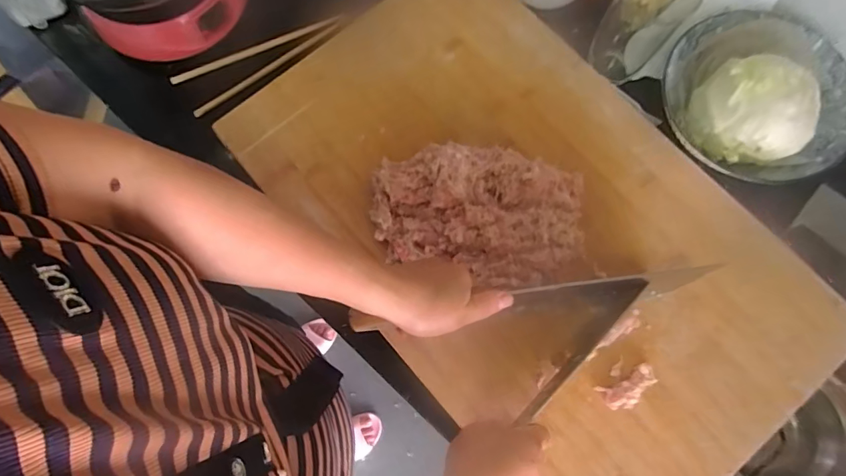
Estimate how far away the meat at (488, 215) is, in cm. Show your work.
Edges: (370, 206), (583, 226)
Real span ≈ 22.5 cm
Apparent span = √((583 − 370)² + (226 − 206)²) = 214 px
Focal length ≈ 460 px
Distance = focal length × real span ÷ apparent span = 460 × 22.5 ÷ 214 = 48.4 cm
